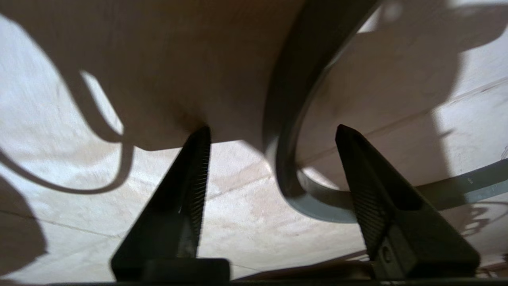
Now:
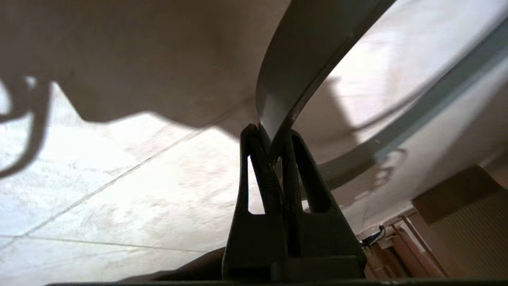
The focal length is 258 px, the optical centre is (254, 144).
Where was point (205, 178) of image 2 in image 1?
[278, 210]
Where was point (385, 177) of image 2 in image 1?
[475, 228]
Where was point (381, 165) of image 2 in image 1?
[474, 217]
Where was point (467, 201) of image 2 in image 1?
out of view
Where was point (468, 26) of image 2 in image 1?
out of view
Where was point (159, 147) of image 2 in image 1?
[242, 180]
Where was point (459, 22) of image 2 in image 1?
out of view
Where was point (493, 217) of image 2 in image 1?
out of view
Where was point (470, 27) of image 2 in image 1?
out of view
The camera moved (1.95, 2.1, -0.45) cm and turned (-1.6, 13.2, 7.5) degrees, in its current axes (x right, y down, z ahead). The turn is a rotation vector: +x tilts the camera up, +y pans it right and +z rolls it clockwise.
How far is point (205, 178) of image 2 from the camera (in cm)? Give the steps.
Match in image 1: (278, 210)
Lens distortion: small
With the camera's turn undone = (278, 210) rotated by (1.6, -13.2, -7.5) degrees = (226, 203)
Parallax in y = 203 - 178 = 25 px
Pixels from centre = 203 - 144 = 59 px
Depth = (focal length · move down - pixels from centre · move ahead) / parallax = (258 · 2.1 - 59 · (-0.45)) / 25 = (541.8 - (-26.55)) / 25 = 568.35 / 25 = 22.7 cm
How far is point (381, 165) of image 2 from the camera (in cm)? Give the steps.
Match in image 1: (474, 217)
Lens distortion: small
With the camera's turn undone = (474, 217) rotated by (1.6, -13.2, -7.5) degrees = (392, 178)
Parallax in y = 178 - 165 = 13 px
Pixels from centre = 178 - 144 = 34 px
Depth = (focal length · move down - pixels from centre · move ahead) / parallax = (258 · 2.1 - 34 · (-0.45)) / 13 = (541.8 - (-15.3)) / 13 = 557.1 / 13 = 42.9 cm
